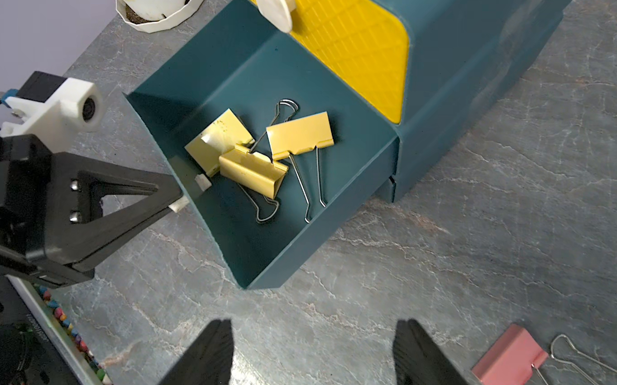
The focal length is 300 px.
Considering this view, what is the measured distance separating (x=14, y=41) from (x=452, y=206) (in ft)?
2.017

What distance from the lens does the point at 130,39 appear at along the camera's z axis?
1.525 ft

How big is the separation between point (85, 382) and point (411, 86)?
403 millimetres

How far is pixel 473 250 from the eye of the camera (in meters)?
0.281

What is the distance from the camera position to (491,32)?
0.155m

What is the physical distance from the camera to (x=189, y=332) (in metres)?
0.317

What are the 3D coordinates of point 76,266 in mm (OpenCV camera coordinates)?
(-150, 44, 202)

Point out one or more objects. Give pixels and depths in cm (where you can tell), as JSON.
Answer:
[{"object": "pink binder clips", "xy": [508, 359], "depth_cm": 24.0}, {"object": "open teal drawer", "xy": [273, 249]}]

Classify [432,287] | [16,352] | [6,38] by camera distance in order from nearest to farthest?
1. [432,287]
2. [16,352]
3. [6,38]

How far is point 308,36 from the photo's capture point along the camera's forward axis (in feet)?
0.565

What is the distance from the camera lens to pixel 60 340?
34.7 cm

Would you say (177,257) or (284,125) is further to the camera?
(177,257)

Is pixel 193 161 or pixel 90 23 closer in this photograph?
pixel 193 161

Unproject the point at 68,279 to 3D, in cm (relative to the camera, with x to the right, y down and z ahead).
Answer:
(-16.0, 5.3, 20.9)

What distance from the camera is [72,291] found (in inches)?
14.20

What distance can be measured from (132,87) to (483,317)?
1.638 feet

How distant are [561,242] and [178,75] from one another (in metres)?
0.361

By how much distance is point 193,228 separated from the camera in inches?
13.73
